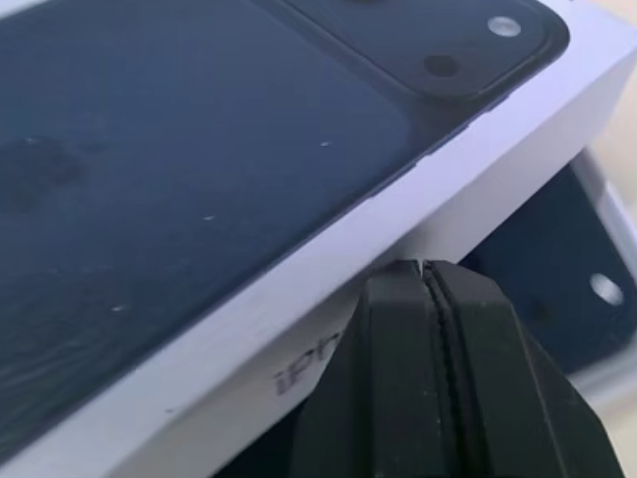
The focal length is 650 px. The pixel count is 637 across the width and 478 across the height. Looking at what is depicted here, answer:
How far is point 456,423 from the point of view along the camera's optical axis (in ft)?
0.203

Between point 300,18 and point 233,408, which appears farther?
point 300,18

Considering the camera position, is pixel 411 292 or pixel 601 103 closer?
pixel 411 292

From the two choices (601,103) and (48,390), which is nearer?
(48,390)

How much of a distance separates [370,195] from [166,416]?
4.3 centimetres

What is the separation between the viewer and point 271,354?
8.7 cm

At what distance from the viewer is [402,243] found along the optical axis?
9.6 centimetres

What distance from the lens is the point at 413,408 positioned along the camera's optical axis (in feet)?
0.201

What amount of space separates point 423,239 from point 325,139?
0.074 feet

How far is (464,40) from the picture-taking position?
12.1cm

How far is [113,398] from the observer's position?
79 millimetres

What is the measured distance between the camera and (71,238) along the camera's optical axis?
0.304ft

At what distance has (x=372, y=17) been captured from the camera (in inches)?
4.93

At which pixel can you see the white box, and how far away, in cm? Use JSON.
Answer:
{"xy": [632, 321], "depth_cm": 15.0}

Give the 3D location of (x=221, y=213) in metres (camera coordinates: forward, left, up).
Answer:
(0.095, 0.014, 0.004)

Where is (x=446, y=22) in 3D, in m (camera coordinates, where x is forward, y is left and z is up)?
(0.125, -0.025, 0.043)

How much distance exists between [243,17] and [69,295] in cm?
6.4

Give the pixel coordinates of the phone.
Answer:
[552,264]

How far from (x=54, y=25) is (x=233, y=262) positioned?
0.063 meters
